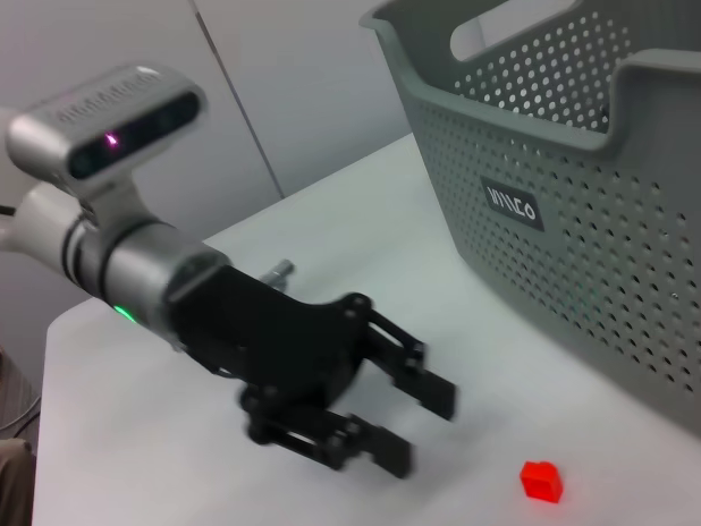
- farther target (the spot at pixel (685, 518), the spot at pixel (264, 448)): the spot at pixel (264, 448)
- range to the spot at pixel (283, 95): 84.1 cm
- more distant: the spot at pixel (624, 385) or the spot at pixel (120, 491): the spot at pixel (120, 491)
